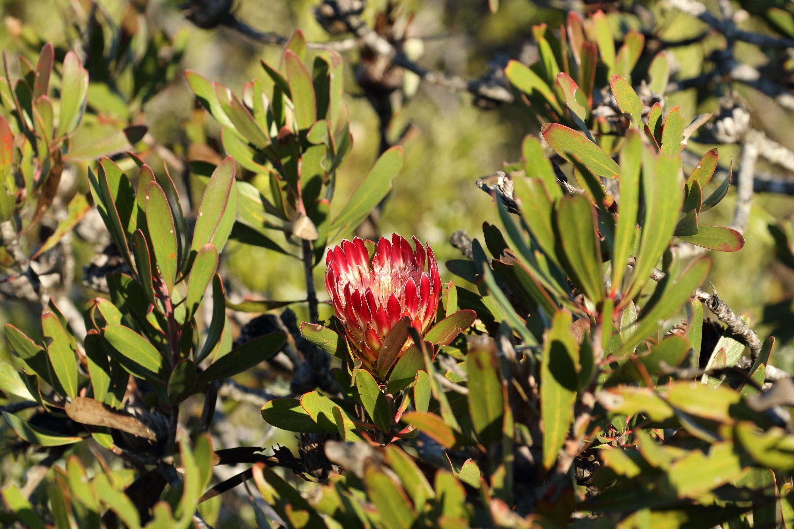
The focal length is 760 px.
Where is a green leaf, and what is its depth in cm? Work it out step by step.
Pixel: (626, 206)
Edge pixels: (617, 290), (634, 131)
Span in pixels = sqrt((634 - 617)^2 + (290 - 131)^2) = 160 px
Physical span: about 7.7 cm
Depth = focal length * physical span / span in pixels = 760 * 7.7 / 160 = 36.6 cm
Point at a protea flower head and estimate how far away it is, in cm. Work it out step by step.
Pixel: (381, 291)
Edge pixels: (359, 357), (400, 237)
Span in pixels = sqrt((400 - 359)^2 + (357 - 237)^2) = 127 px
Physical span: about 7.9 cm
Depth = focal length * physical span / span in pixels = 760 * 7.9 / 127 = 47.3 cm
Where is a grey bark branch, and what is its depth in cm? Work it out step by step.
Pixel: (718, 313)
Edge pixels: (629, 257), (760, 343)
Span in pixels = sqrt((760 - 629)^2 + (343 - 257)^2) = 157 px
Physical span: about 10.1 cm
Depth = focal length * physical span / span in pixels = 760 * 10.1 / 157 = 48.9 cm
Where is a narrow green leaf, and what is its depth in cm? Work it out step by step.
Pixel: (557, 386)
Edge pixels: (551, 467), (562, 311)
Span in pixels = sqrt((562 - 551)^2 + (467 - 311)^2) = 156 px
Physical span: about 7.6 cm
Depth = focal length * physical span / span in pixels = 760 * 7.6 / 156 = 37.0 cm
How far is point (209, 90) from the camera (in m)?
0.576
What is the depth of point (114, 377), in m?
0.524
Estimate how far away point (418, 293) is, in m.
0.454
